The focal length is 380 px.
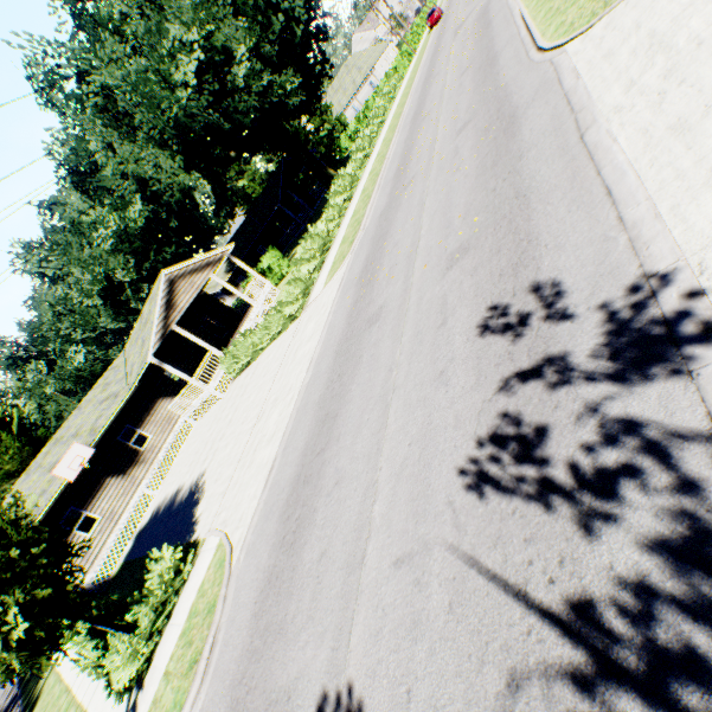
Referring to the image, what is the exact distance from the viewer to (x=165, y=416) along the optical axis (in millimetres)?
24917

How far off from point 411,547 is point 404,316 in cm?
520

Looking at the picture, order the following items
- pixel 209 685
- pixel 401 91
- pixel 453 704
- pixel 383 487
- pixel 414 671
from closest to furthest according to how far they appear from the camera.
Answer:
pixel 453 704 < pixel 414 671 < pixel 383 487 < pixel 209 685 < pixel 401 91

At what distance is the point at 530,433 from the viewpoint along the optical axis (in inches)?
170

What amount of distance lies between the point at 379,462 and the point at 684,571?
13.9ft

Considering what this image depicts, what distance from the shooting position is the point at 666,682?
2.43 meters

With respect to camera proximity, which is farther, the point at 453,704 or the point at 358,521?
the point at 358,521

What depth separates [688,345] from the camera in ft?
11.3

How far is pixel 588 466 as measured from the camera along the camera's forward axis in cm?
358

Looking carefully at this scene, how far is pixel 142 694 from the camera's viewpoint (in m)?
8.73

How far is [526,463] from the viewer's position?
4.13 m

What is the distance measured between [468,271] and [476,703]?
6.44 metres

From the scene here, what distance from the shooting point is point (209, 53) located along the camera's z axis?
22.1 metres

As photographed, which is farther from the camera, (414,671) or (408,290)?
(408,290)

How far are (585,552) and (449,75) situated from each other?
2570cm

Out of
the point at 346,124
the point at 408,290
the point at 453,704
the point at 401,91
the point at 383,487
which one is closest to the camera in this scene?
the point at 453,704

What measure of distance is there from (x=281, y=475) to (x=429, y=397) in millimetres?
4966

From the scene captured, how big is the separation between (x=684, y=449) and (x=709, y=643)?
4.39ft

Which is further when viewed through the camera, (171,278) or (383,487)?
(171,278)

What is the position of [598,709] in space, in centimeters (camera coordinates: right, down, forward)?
(172, 250, 262)

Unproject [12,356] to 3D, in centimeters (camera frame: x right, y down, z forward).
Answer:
(-5456, 4, 6168)

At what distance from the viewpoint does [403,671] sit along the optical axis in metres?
3.99

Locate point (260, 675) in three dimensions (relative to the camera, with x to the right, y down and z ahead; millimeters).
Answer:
(-1478, 4958, 5883)
